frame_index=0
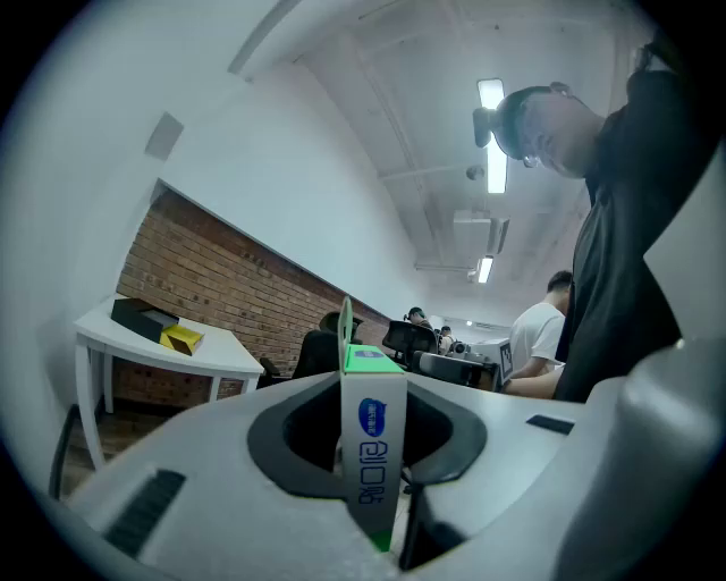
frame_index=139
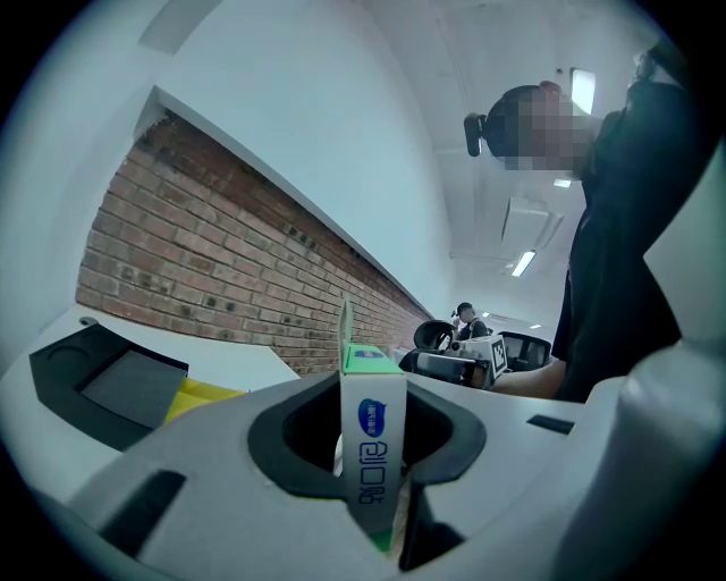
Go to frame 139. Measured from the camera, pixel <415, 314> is 2.60 m away.
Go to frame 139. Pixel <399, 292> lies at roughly 1.92 m from the camera.
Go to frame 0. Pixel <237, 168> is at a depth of 0.84 m.
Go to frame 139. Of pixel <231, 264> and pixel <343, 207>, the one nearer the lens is pixel <231, 264>.
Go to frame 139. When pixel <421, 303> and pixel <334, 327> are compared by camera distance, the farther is pixel <421, 303>.
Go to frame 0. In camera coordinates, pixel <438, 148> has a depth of 1.63 m.
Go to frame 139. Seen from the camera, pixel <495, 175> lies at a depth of 1.70 m.
